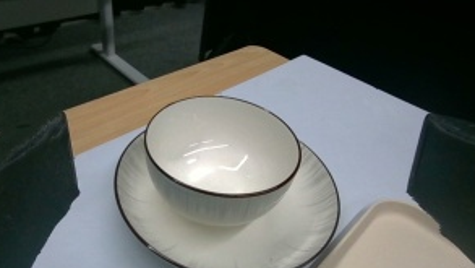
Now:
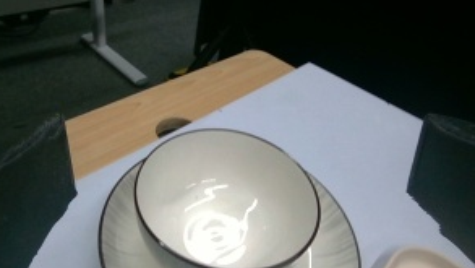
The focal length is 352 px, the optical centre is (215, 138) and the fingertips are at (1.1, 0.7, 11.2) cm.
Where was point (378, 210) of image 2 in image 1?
[362, 174]
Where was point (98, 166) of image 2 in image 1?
[112, 137]
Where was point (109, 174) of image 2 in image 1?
[122, 142]
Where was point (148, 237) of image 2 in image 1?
[158, 176]
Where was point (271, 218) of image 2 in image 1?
[261, 170]
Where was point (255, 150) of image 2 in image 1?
[247, 112]
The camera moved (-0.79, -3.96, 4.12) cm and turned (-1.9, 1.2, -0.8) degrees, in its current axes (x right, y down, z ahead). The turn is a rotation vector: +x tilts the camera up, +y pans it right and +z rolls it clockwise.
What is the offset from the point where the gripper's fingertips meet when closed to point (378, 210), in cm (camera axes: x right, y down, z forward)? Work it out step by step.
Same point in image 1: (362, 174)
Lens distortion: small
With the camera's turn undone = (362, 174) rotated by (1.9, -1.2, 0.8) degrees = (353, 164)
Shift in y = 164 - 210 = -46 px
Pixels from centre = 164 - 138 = 26 px
Depth = (focal length * move down - pixels from centre * move ahead) / shift = (352 * (-3.96) - 26 * 4.12) / (-46) = (-1393.92 - 107.12) / (-46) = -1501.04 / (-46) = 32.6 cm
Right of the camera = (x - centre x) * depth / focal length = (378 - 215) * 32.6 / 352 = 15.1 cm
Down from the camera = (y - centre y) * depth / focal length = (210 - 138) * 32.6 / 352 = 6.7 cm
Offset = (right, down, depth) - fingertips = (15.1, 6.7, 32.6) - (1.1, 0.7, 11.2) = (14.0, 6.0, 21.4) cm
If I closed now, would that point be between the fingertips? no
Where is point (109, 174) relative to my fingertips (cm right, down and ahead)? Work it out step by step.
Same point in image 1: (122, 142)
Lens distortion: small
With the camera's turn undone = (122, 142) rotated by (1.9, -1.2, 0.8) degrees = (114, 129)
Shift in y = 129 - 174 = -45 px
Pixels from centre = 129 - 138 = -9 px
Depth = (focal length * move down - pixels from centre * move ahead) / shift = (352 * (-3.96) - (-9) * 4.12) / (-45) = (-1393.92 - (-37.08)) / (-45) = -1356.84 / (-45) = 30.2 cm
Right of the camera = (x - centre x) * depth / focal length = (109 - 215) * 30.2 / 352 = -9.1 cm
Down from the camera = (y - centre y) * depth / focal length = (174 - 138) * 30.2 / 352 = 3.1 cm
Offset = (right, down, depth) - fingertips = (-9.1, 3.1, 30.2) - (1.1, 0.7, 11.2) = (-10.2, 2.4, 19.0) cm
If I closed now, would that point be between the fingertips? no
